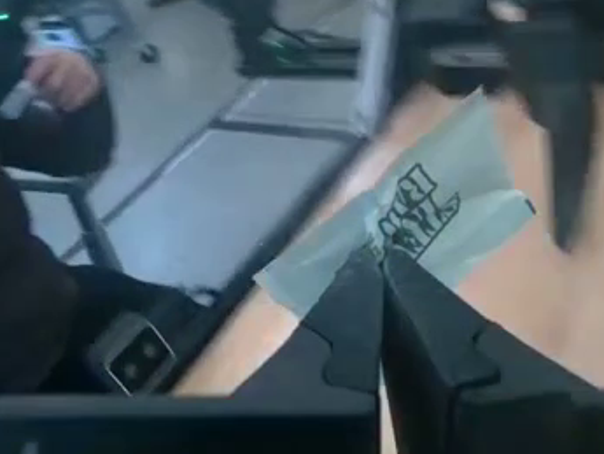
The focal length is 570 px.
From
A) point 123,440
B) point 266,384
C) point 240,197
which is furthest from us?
point 240,197

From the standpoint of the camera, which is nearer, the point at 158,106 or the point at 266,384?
the point at 266,384

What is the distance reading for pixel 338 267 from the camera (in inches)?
4.28

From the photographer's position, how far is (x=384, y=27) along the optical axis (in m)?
0.589

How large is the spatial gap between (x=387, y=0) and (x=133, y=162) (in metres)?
2.383

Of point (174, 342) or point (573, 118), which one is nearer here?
point (573, 118)

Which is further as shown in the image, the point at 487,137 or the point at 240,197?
the point at 240,197

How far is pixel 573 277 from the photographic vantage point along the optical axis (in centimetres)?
38.3

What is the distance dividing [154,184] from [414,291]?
2563mm

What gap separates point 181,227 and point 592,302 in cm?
196.5

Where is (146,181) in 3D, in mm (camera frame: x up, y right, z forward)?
(212, -712, 2603)

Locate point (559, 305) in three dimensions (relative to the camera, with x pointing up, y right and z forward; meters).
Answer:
(-0.051, 0.169, 0.370)

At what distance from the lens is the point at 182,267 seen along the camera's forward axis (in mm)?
2015

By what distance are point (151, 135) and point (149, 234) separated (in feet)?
2.861

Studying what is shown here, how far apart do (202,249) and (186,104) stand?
133.8 cm

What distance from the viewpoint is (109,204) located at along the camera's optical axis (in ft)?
8.345

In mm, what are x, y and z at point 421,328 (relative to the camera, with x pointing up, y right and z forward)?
(-13, 16, 75)

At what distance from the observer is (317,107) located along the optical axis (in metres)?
2.583

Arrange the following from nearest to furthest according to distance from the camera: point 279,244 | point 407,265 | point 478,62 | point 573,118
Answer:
point 407,265 < point 573,118 < point 478,62 < point 279,244

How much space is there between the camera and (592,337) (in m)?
0.346

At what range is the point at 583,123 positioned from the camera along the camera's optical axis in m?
0.192

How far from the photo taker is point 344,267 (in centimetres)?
10.6

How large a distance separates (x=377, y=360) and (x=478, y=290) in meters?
0.355
